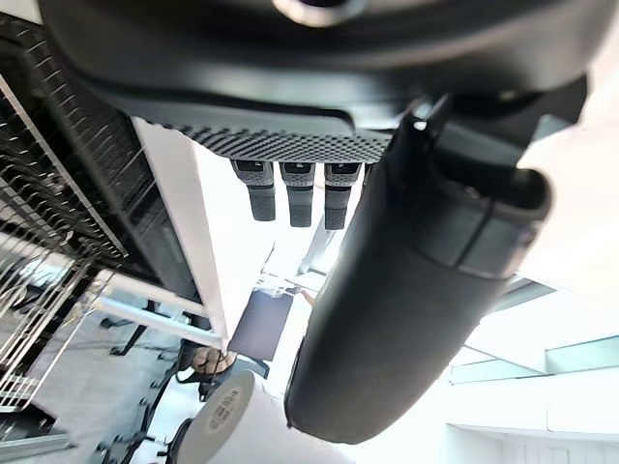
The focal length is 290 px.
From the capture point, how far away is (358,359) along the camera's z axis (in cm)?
6.3

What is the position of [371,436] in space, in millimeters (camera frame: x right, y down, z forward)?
(13, 54, 81)

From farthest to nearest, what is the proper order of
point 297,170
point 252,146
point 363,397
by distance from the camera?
point 297,170 → point 252,146 → point 363,397

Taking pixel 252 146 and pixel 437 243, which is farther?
pixel 252 146

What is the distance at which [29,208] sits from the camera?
45.7cm

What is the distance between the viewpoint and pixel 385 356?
61 millimetres

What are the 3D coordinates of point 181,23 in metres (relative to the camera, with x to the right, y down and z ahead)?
(-0.019, -0.030, 0.038)

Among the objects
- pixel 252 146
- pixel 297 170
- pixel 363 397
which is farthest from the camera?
pixel 297 170

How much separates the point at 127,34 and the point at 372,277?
0.174 ft

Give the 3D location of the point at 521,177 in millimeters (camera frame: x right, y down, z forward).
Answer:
(31, -11, 46)

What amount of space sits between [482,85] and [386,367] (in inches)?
2.18

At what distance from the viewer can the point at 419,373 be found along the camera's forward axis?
6.4 cm

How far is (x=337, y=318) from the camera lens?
6.2cm

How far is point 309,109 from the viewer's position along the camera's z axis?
5.0 cm

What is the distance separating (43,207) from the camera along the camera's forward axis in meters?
0.458

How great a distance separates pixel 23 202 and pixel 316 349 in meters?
0.606

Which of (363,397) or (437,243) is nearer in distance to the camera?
(437,243)

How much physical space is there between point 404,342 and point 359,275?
0.056ft

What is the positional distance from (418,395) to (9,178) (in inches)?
22.39

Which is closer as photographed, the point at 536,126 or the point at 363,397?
the point at 536,126

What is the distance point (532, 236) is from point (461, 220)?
0.040ft

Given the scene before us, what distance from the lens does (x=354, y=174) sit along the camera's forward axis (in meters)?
0.137

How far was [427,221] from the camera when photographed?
46 mm
